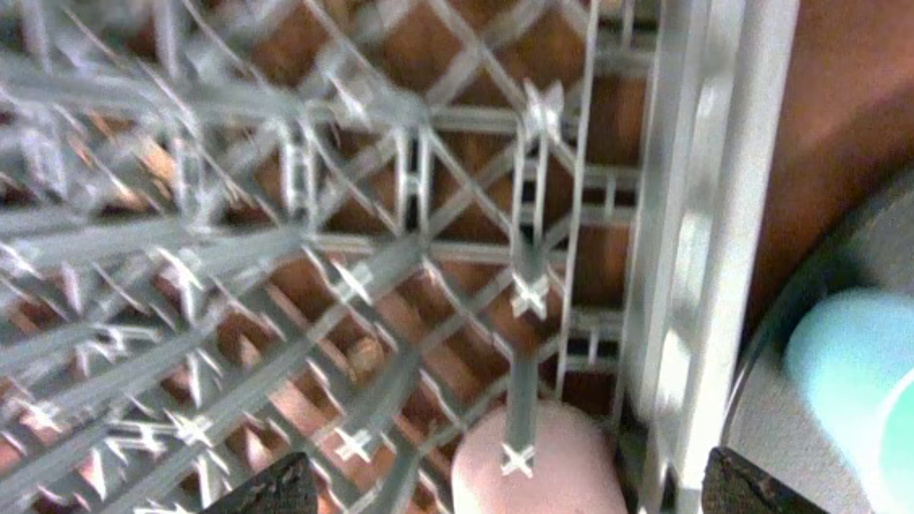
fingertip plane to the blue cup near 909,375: 6.2 centimeters
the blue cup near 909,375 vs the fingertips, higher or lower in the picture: Higher
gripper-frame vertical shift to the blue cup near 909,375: Down by 2.1 centimeters
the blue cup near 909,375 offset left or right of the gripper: Right by 12.3 centimeters
